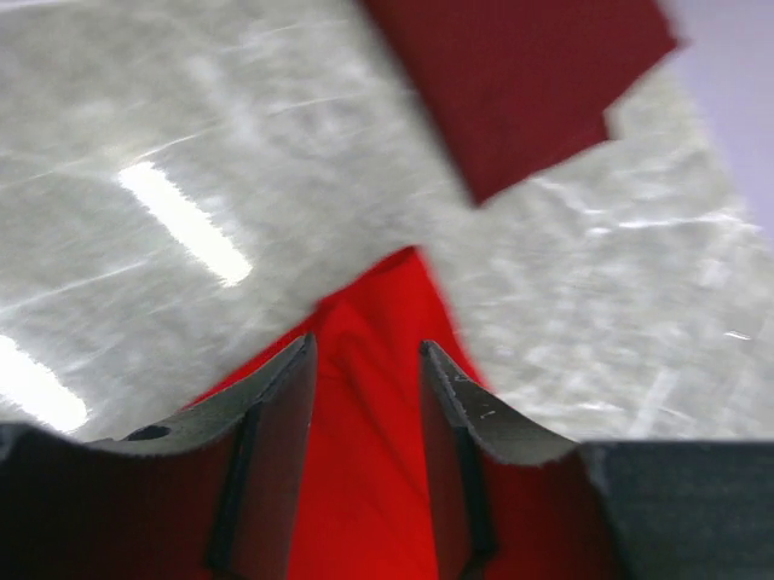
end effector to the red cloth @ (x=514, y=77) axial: 8.0 in
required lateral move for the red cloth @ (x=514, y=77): right
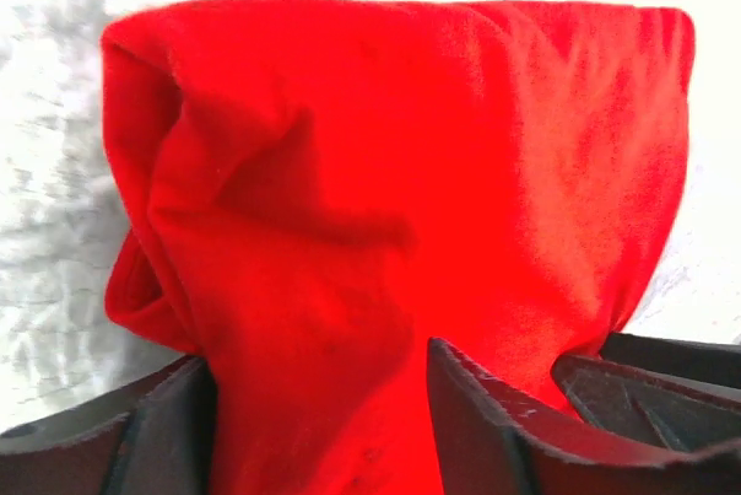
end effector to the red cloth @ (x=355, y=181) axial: 0.9 in
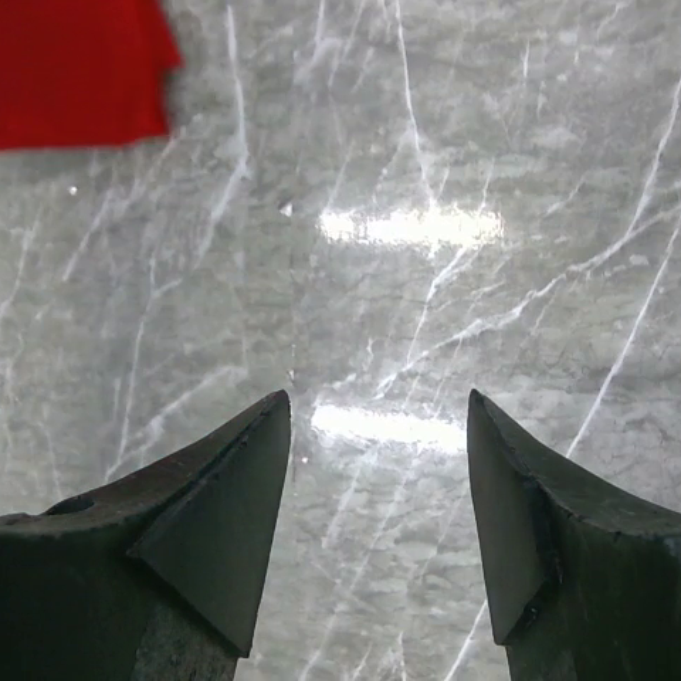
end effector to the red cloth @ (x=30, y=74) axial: 11.2 in
